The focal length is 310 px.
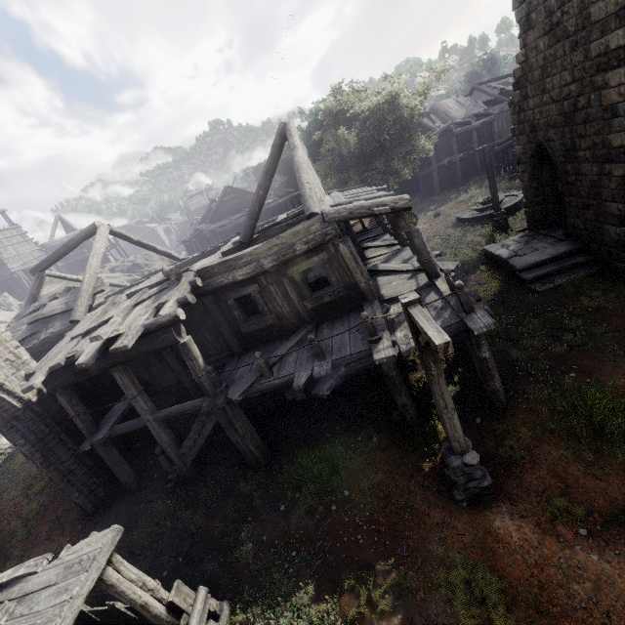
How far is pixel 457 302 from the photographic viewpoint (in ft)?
25.7

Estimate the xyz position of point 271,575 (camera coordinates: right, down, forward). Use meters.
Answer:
(-0.88, 5.69, 6.76)

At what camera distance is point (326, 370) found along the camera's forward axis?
7695mm

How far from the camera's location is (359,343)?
8133 millimetres

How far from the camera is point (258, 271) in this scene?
9.63 metres

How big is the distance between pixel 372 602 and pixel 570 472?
15.4 feet

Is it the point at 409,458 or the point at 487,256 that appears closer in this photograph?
the point at 409,458

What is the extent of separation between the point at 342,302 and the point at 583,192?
9657mm

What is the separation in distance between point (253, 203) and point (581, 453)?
11605mm

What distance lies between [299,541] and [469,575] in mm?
3554

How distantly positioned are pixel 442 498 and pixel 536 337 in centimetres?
602

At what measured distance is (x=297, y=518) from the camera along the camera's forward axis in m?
7.72

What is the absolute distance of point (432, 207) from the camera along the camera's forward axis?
2812 cm

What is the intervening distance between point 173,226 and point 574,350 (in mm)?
85662

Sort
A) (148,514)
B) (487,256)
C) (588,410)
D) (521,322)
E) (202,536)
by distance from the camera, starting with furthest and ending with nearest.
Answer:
(487,256)
(521,322)
(148,514)
(202,536)
(588,410)

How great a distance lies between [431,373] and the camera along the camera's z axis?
550cm

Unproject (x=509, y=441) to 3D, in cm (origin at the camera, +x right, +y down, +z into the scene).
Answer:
(463, 305, 736)

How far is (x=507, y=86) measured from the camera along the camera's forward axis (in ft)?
112

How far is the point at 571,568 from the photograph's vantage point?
508cm

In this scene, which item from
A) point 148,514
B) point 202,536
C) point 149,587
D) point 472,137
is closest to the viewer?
point 149,587

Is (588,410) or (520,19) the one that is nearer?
(588,410)

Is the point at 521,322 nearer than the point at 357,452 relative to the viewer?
No

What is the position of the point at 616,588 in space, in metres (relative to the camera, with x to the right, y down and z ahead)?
(4.60, 4.17, 4.73)
